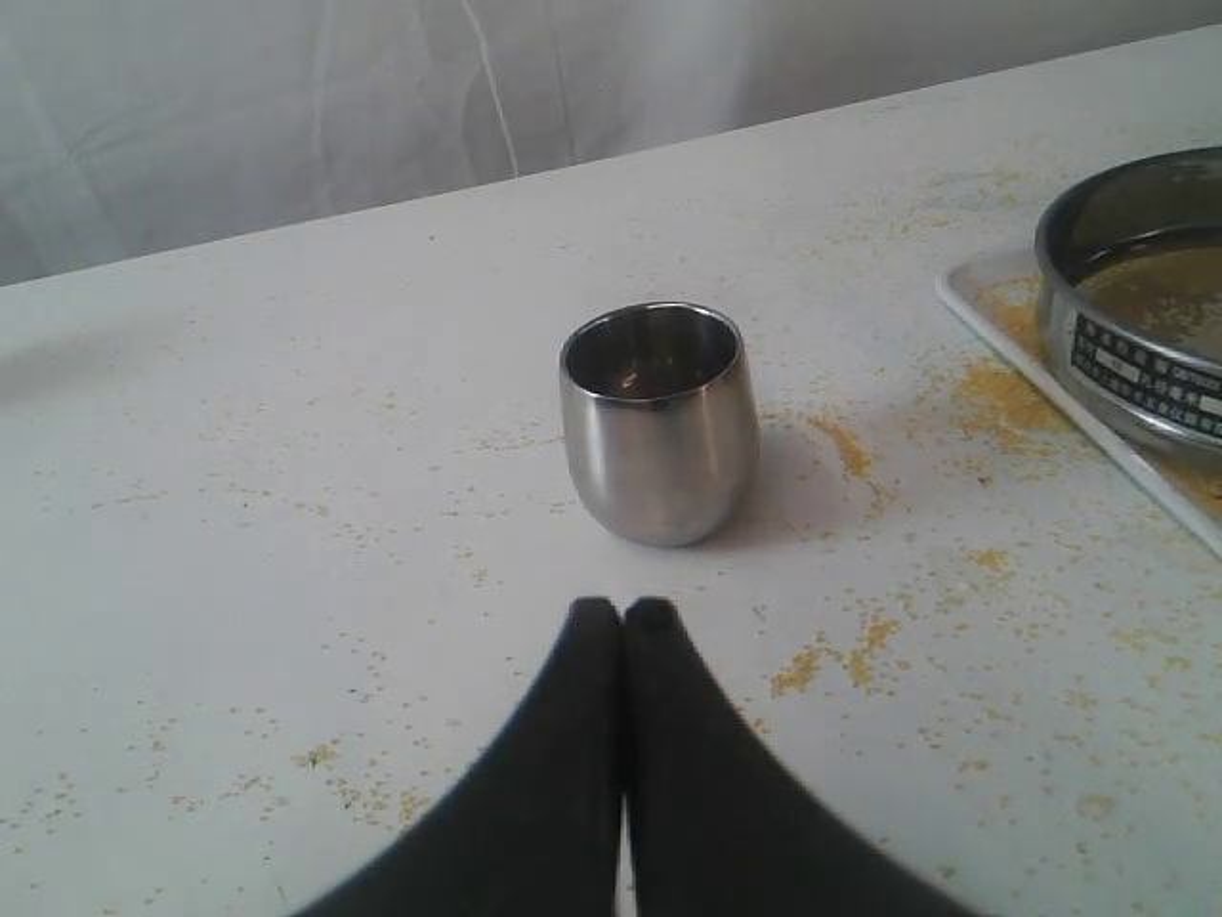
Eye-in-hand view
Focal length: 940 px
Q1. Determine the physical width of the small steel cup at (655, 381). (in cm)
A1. 6.8

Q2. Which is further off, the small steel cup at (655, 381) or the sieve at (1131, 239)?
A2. sieve

